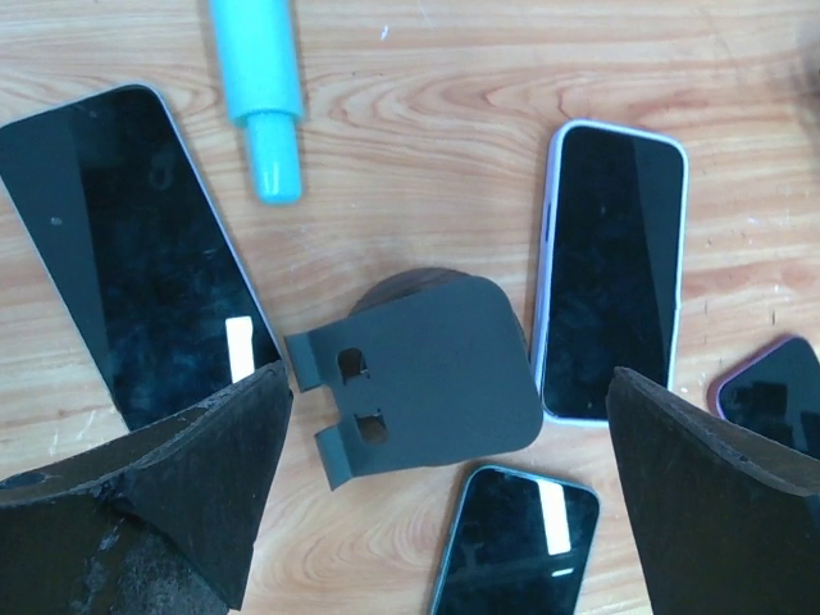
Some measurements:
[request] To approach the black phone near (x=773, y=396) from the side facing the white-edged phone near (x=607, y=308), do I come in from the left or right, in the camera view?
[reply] Left
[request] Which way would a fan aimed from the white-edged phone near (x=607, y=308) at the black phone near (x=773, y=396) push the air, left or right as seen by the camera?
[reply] Right
